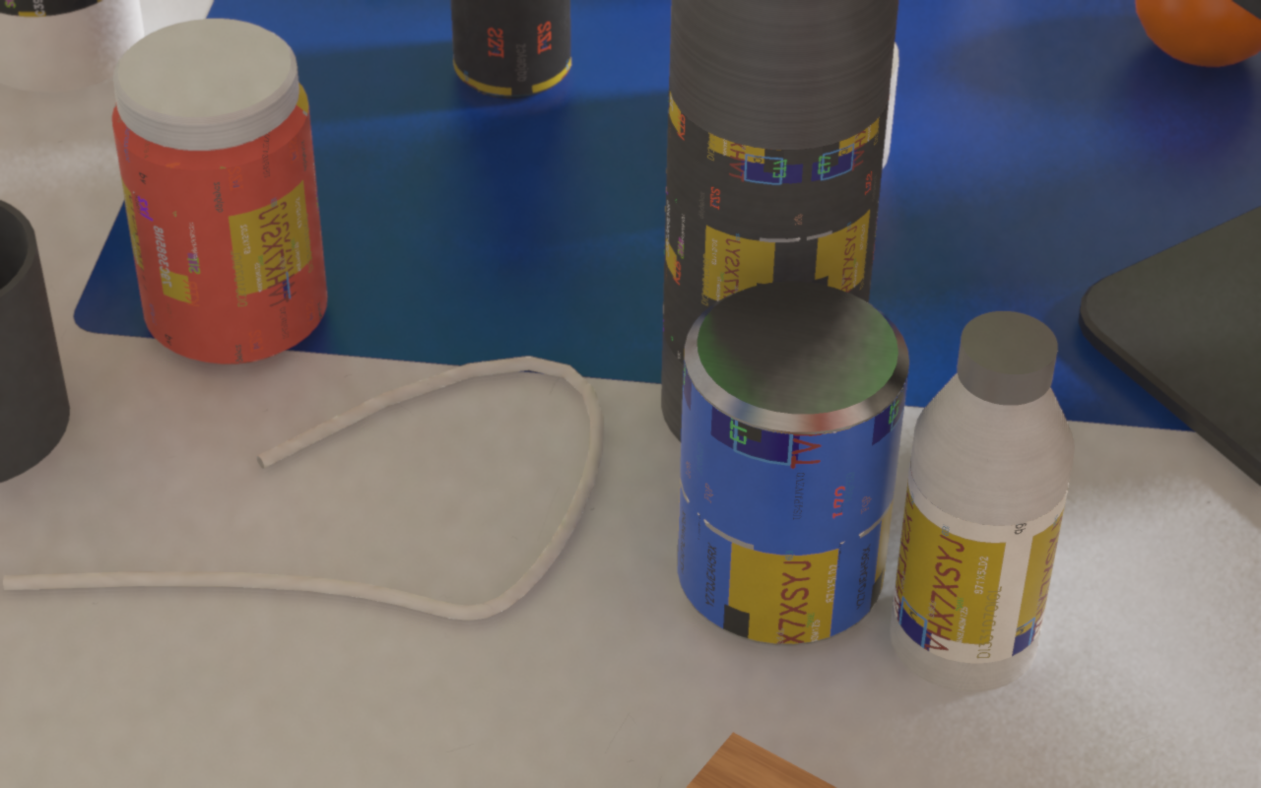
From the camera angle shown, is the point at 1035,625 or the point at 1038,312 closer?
the point at 1035,625

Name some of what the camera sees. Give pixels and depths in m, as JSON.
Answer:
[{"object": "bottle", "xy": [983, 510], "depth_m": 0.766}]

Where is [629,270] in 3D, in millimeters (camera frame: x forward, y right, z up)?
(989, -1, 51)

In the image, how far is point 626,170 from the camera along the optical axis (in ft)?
3.40

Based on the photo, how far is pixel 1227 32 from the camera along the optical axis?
3.484 ft

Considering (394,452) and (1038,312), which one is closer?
(394,452)

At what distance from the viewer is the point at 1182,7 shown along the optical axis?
3.486ft

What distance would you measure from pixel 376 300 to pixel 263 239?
0.08 metres

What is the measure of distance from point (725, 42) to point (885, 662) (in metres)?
0.22

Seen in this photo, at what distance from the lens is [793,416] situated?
765mm

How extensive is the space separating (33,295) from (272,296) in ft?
0.31

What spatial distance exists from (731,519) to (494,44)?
1.087 feet

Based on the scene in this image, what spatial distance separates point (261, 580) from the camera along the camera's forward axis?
33.57 inches

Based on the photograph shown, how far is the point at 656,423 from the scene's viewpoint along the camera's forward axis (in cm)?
92.2

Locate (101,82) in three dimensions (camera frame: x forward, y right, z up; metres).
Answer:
(1.083, -0.238, 0.140)

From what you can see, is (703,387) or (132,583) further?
(132,583)

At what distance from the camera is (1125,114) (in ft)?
3.52

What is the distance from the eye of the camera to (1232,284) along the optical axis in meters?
0.97
